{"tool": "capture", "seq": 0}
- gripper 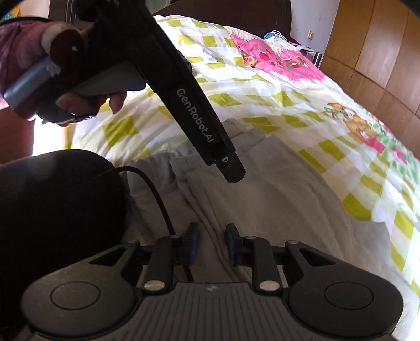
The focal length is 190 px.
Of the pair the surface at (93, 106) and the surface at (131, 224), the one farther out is the surface at (131, 224).
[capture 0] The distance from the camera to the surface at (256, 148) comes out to 22 centimeters.
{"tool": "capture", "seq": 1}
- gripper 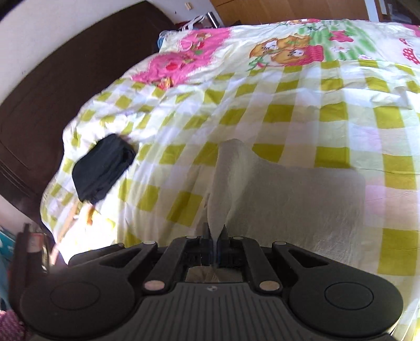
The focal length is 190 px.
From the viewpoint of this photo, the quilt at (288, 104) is 35 centimeters away.
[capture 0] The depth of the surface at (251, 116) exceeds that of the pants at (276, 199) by 16 centimeters.
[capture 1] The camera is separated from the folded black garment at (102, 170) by 48 centimeters.
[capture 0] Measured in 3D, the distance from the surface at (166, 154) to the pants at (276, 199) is 13 centimeters.
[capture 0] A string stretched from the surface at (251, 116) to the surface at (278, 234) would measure 25 centimeters.
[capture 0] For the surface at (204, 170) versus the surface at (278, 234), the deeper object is the surface at (204, 170).
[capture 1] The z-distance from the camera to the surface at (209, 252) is 10 centimeters.
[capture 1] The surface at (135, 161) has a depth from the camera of 48 centimeters.
